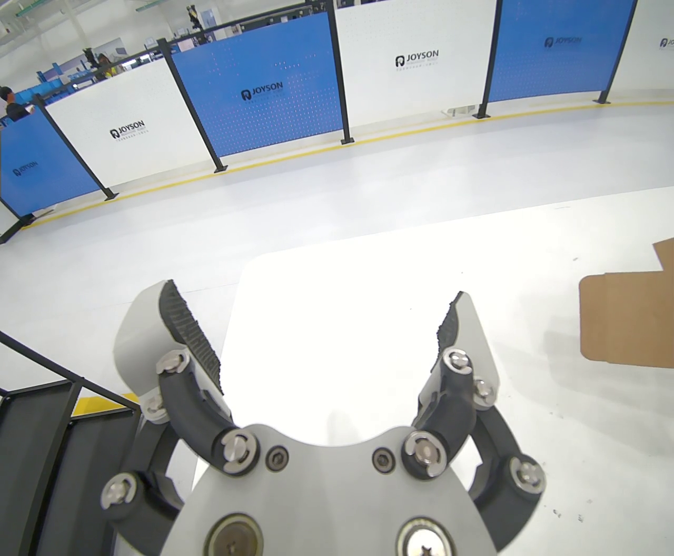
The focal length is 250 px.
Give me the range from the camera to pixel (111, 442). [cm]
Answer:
~78.8 centimeters
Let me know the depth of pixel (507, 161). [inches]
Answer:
~75.0 inches
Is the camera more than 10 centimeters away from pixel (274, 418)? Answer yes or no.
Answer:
yes
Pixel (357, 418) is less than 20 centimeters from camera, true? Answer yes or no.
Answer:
no
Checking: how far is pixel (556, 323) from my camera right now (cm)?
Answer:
~31.1 centimeters
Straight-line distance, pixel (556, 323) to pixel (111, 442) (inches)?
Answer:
~48.4 inches
